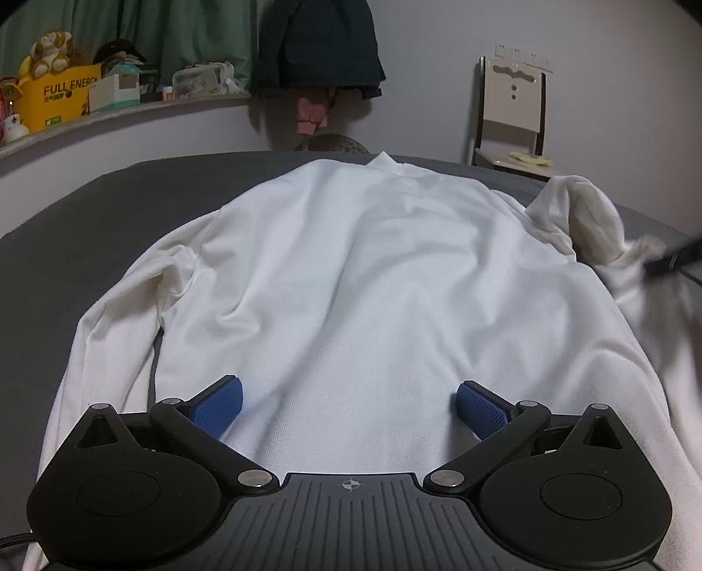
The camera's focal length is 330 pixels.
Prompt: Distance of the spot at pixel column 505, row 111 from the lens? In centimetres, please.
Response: Along the camera's viewing axis, the spot at pixel column 505, row 111 is 135.3cm out.

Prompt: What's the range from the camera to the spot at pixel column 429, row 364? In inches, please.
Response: From the lens, the spot at pixel column 429, row 364 is about 6.0in away.

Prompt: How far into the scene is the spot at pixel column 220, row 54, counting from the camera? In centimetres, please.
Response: Along the camera's viewing axis, the spot at pixel column 220, row 54 is 97.7cm out.

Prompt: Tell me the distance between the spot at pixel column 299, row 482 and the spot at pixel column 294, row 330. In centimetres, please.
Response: The distance separating the spot at pixel column 299, row 482 and the spot at pixel column 294, row 330 is roughly 11.1cm.

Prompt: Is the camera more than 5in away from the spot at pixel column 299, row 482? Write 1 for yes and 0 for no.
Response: 0

